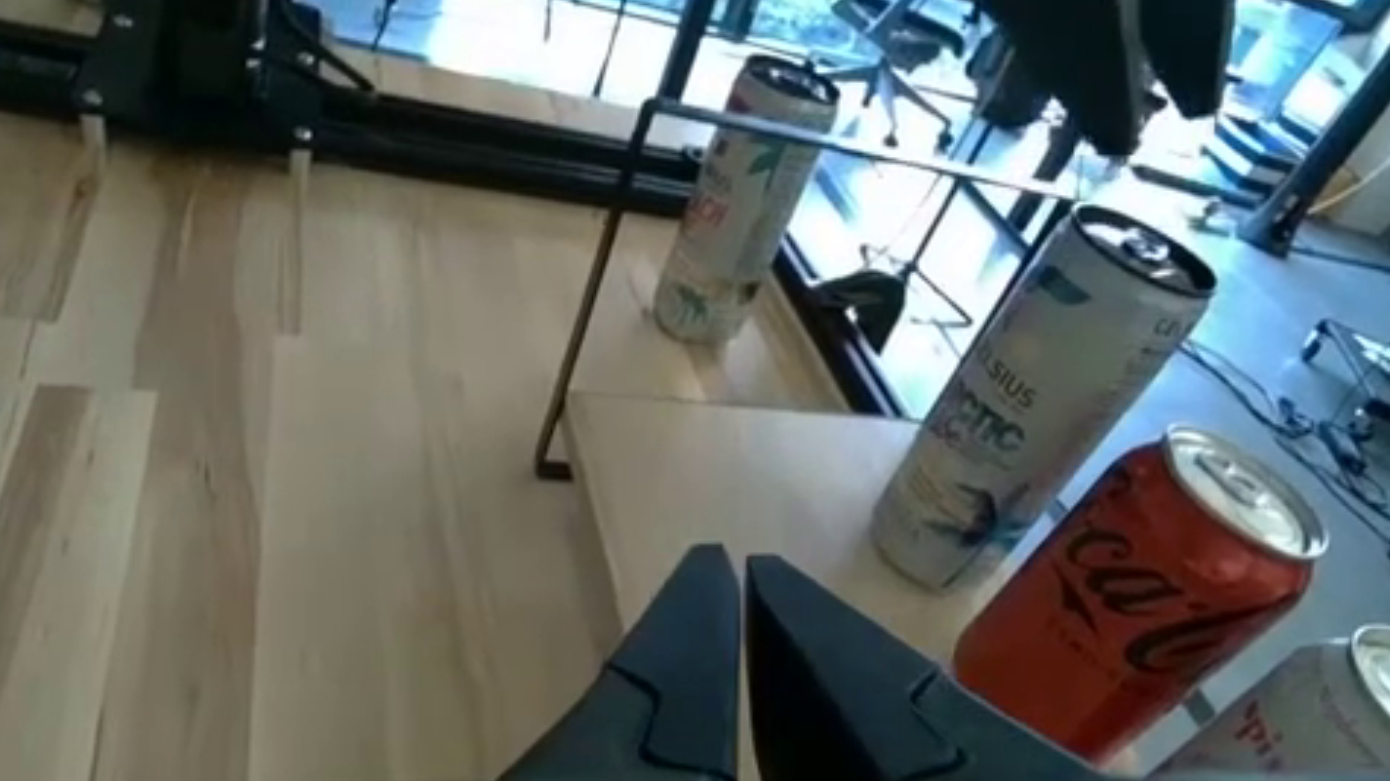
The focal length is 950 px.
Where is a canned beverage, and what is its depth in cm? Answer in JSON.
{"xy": [1104, 308], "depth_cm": 30.7}
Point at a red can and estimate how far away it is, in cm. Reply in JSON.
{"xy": [1163, 574], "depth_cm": 27.7}
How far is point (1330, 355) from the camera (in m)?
3.412
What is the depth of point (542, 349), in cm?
51.3
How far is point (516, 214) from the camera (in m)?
0.612
